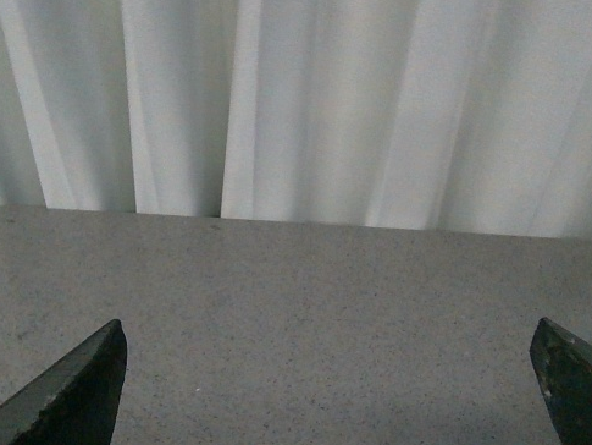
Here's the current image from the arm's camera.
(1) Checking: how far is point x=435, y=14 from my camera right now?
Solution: 524 mm.
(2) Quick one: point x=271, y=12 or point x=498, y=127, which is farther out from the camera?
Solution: Point x=498, y=127.
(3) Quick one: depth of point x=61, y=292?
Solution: 526 mm.
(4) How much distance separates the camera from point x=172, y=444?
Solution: 372 mm.
